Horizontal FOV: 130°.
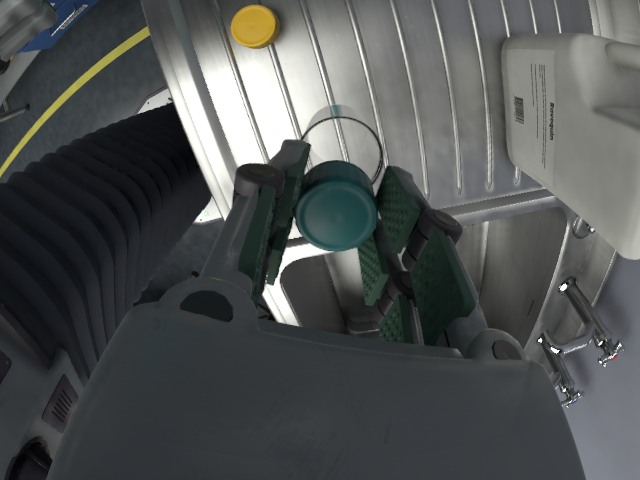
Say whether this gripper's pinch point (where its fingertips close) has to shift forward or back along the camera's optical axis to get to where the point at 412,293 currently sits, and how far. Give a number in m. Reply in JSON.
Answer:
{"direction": "back", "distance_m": 0.026}

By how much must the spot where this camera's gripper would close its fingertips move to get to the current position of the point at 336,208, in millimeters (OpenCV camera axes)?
(0, -3, -5)

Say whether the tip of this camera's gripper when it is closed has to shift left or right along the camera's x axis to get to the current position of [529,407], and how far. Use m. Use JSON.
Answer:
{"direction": "right", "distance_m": 0.028}

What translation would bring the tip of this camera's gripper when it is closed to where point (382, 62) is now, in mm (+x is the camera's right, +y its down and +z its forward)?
(58, -175, 122)

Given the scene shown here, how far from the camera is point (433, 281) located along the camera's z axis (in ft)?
0.251

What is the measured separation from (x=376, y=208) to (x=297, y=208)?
3.5cm

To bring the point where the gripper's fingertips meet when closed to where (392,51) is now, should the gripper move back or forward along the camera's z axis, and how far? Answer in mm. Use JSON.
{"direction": "forward", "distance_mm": 115}

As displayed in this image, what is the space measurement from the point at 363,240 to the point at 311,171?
0.136ft

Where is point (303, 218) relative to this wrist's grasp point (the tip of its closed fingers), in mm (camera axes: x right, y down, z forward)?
(-15, 1, -2)

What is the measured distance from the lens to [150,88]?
1.021 metres

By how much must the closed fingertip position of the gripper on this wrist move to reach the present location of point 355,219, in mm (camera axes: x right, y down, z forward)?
(9, 2, -2)

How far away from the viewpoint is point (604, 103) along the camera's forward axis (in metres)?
0.120

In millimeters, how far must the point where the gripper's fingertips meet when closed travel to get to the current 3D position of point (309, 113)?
204

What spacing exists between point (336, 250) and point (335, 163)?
4.2cm

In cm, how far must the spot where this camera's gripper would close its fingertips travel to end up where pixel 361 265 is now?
3.0

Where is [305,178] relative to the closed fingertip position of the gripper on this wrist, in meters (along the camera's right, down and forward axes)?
(-0.014, -0.019, 0.006)

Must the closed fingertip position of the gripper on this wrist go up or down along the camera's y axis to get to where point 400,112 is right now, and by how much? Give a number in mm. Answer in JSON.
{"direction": "up", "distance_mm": 129}

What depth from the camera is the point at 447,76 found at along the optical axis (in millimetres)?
250

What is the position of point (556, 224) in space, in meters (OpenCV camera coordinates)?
(0.409, -0.027, 0.369)

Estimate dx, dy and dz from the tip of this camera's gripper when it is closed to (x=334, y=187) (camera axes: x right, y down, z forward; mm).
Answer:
(-1, -11, -11)
